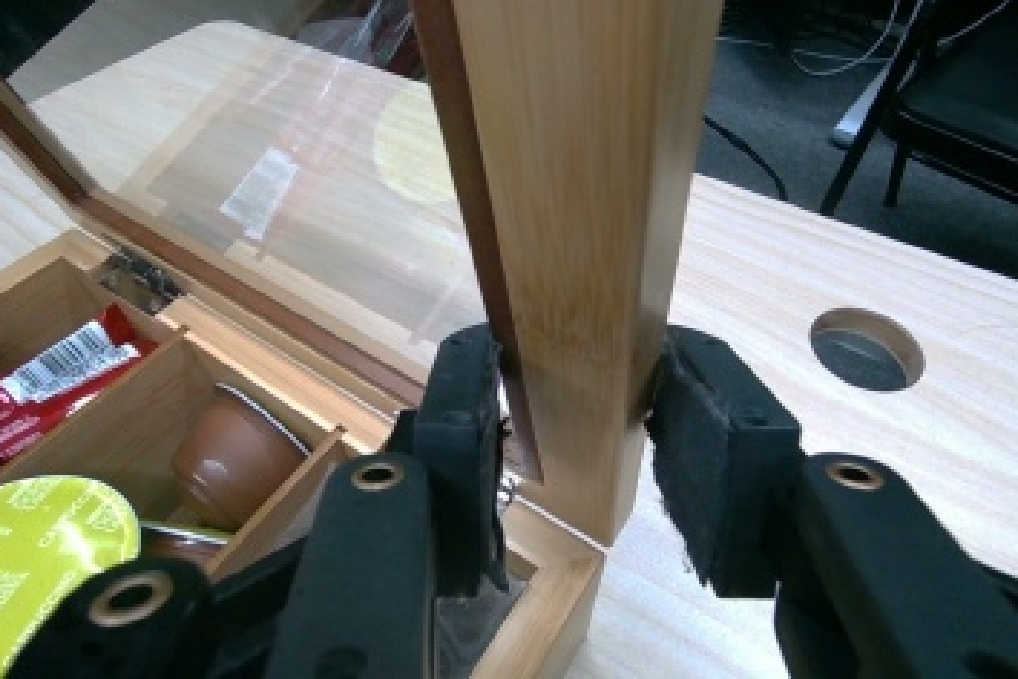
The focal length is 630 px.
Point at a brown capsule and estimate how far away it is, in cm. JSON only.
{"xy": [231, 458], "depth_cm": 19.4}
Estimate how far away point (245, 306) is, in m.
0.198
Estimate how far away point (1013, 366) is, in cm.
28.1
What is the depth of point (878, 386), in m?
0.279
